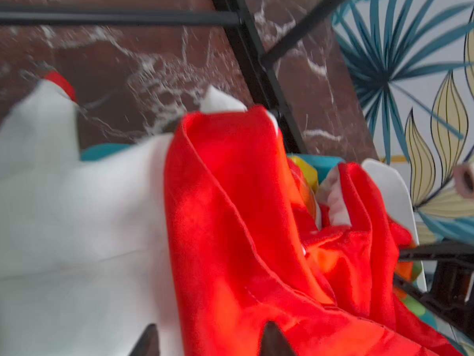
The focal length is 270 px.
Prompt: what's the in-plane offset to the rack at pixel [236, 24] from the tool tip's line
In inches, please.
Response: 1.7 inches to the right, 4.2 inches up

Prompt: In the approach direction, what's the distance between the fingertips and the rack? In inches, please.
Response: 16.8 inches

